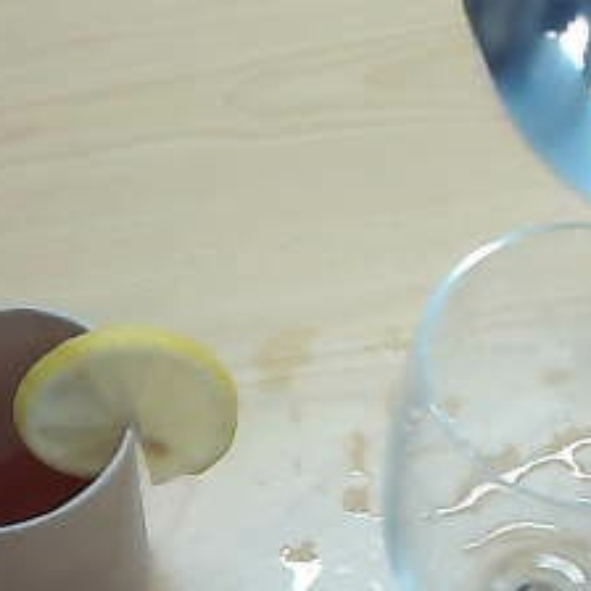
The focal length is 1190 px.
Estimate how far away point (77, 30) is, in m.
0.577
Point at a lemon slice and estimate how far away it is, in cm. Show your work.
Location: (151, 381)
Endpoints: (17, 393), (235, 410)
Size in pixels = √((235 − 17)² + (410 − 393)²) = 219 px
Real size ≈ 5.7 cm
Depth = focal length × real size ÷ size in pixels = 1190 × 5.7 ÷ 219 = 31.0 cm
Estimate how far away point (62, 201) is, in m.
0.506
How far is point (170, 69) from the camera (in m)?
0.563
